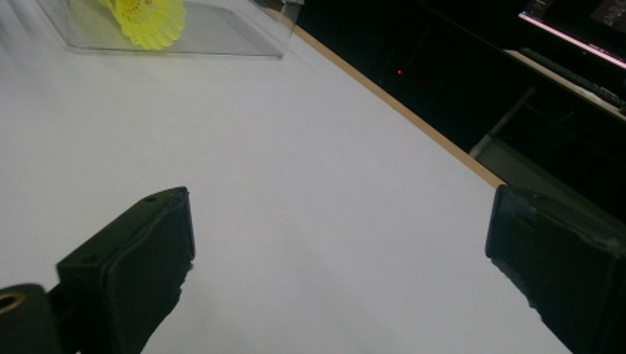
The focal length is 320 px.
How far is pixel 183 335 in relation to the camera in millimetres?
149

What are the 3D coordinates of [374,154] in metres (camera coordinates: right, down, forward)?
(0.067, -0.025, 0.348)

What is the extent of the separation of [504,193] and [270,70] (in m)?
0.366

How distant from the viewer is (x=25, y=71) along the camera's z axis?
234 mm

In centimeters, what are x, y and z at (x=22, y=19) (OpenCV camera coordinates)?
(-25.2, -13.7, 27.9)

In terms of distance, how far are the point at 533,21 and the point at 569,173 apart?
2.154 feet

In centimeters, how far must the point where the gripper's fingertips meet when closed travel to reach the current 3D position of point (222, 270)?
10.1

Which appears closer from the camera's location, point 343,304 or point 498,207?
point 498,207

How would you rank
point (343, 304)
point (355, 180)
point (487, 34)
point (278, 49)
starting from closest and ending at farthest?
point (343, 304), point (355, 180), point (278, 49), point (487, 34)

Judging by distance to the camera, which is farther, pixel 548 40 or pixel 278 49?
pixel 548 40

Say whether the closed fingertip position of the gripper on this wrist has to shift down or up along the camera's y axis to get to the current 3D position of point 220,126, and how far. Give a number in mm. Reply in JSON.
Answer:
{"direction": "up", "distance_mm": 51}

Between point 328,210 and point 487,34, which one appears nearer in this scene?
point 328,210

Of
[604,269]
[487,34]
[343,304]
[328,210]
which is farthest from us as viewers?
[487,34]

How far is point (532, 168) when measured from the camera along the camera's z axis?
1.448 metres

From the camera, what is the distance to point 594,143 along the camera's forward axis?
1313mm

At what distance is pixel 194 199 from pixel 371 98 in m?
0.336

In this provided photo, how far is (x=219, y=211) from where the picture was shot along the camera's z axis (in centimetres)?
20.9

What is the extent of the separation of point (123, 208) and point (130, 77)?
152 millimetres

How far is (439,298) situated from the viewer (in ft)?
0.748

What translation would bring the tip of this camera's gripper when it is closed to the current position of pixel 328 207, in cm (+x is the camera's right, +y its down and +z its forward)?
(0.4, 1.7, 14.2)

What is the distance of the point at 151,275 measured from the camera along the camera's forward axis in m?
0.068

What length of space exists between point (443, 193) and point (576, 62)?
1.337 metres

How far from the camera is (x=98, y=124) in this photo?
0.223m

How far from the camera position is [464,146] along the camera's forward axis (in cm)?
160.1

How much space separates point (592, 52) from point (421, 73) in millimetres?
675

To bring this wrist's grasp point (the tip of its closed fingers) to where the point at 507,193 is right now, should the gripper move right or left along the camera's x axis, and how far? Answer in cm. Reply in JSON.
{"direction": "right", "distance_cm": 4.2}

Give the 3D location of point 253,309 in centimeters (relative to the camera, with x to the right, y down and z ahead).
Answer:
(-3.2, 7.1, 17.1)
